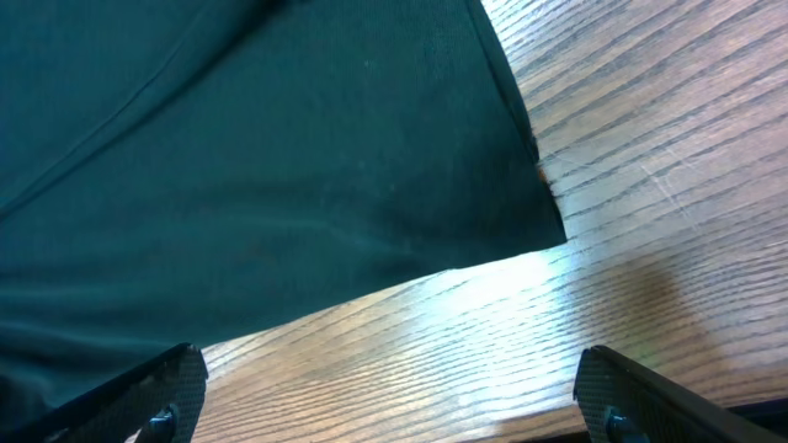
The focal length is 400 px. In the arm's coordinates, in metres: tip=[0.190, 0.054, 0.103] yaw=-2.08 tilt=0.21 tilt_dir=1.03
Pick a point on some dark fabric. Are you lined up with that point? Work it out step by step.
Dark fabric: at (269, 154)
Going straight down, the gripper lands at: (440, 198)
Offset right in the picture ≈ -0.090 m
Offset up in the picture ≈ 0.016 m
Picture right, in the arm's axes = (cos(yaw), sin(yaw)) = (cos(-2.08), sin(-2.08)) = (-0.487, -0.873)
Picture up, in the arm's axes = (-sin(yaw), cos(yaw)) = (0.873, -0.487)
Move = offset right × picture right + offset up × picture up = -0.090 × (-0.487, -0.873) + 0.016 × (0.873, -0.487) = (0.058, 0.071) m
Goal = tip + move = (0.190, 0.054) + (0.058, 0.071) = (0.248, 0.125) m
Distance to move = √(0.058² + 0.071²) = 0.092 m
Lined up (within 0.02 m)? 0.092 ≥ 0.02, so no
